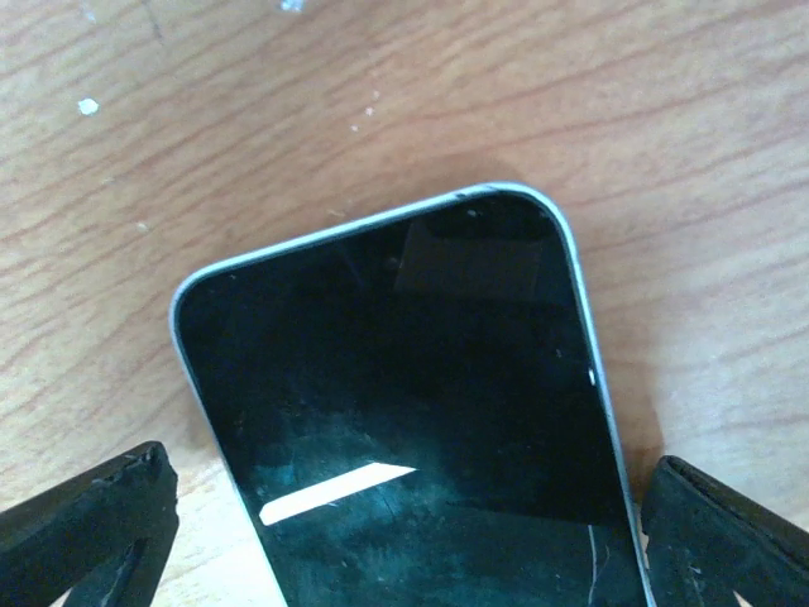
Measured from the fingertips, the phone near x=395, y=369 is 0.9 inches away.
